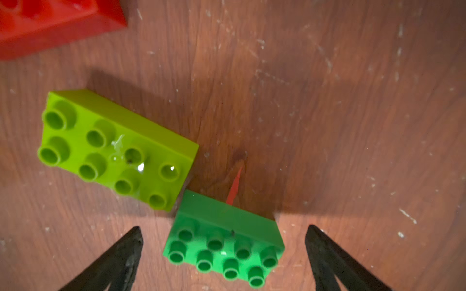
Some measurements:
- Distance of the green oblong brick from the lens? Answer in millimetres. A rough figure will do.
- approx. 88 mm
